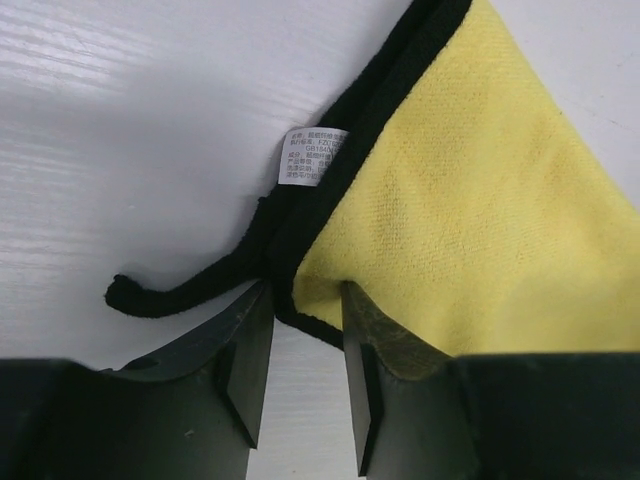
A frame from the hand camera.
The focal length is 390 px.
[request] Is my end effector aligned on the yellow towel located at [478, 222] inside 0.05 m? Return a boolean.
[reply] False
[request] how far in front of the tool tip is the yellow towel located at [478, 222], along the approach
(Unit: meters)
[reply] 0.028 m.
